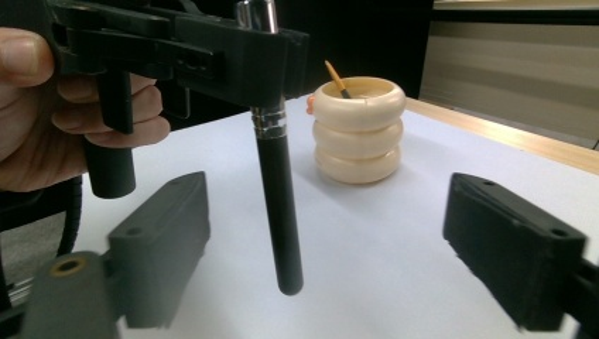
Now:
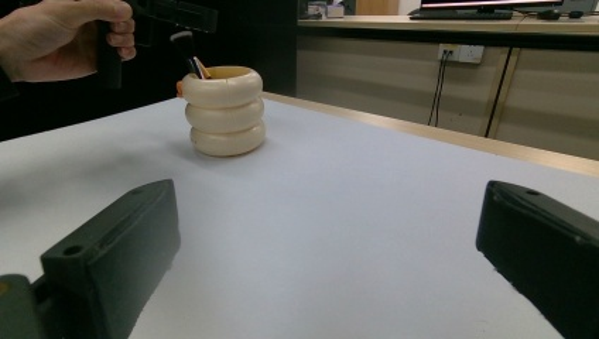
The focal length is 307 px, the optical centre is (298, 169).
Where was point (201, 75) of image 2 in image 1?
[335, 87]
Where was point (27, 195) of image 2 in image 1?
hidden
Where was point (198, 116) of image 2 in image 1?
[326, 136]
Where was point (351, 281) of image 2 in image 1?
out of view
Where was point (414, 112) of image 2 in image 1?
[580, 116]
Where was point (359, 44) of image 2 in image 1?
[510, 29]
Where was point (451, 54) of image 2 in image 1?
out of view
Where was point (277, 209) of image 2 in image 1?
[416, 277]
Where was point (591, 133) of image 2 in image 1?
out of view
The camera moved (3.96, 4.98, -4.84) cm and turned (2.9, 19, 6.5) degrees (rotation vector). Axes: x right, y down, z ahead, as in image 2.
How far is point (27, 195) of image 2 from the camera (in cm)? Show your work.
In image 1: hidden, so can't triangulate
Depth by eye ≈ 33.3 cm
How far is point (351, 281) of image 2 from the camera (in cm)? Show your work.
In image 1: out of view, so can't triangulate
Depth by eye ≈ 21.8 cm
